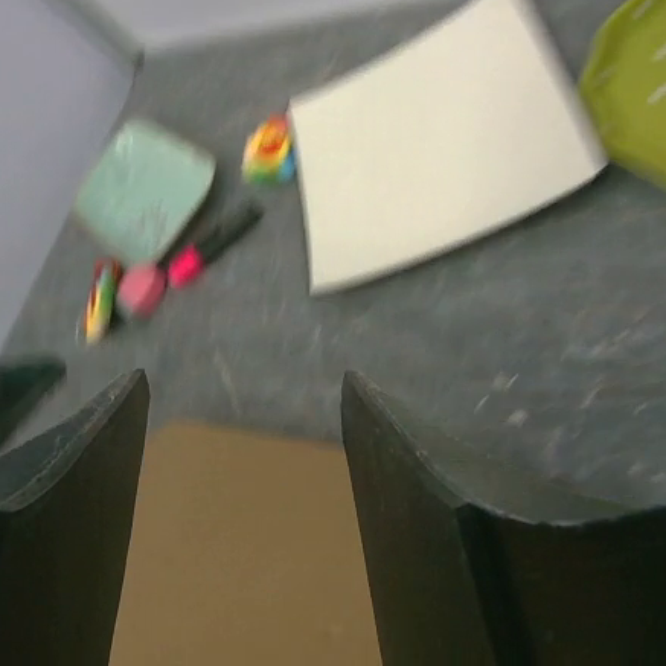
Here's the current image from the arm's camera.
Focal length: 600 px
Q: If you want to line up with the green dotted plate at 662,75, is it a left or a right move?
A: right
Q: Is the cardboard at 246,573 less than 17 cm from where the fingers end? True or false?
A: False.
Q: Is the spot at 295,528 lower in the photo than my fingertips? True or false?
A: True.
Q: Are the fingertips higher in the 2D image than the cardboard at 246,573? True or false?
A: True.
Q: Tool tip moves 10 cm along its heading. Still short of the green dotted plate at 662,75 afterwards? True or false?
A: True.
